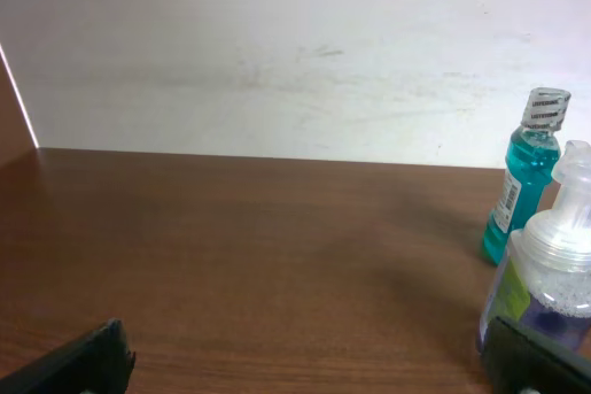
fingertip plane to the mouthwash bottle at (533,154): 25 centimetres.
the mouthwash bottle at (533,154) side relative to gripper (left/right): Right.
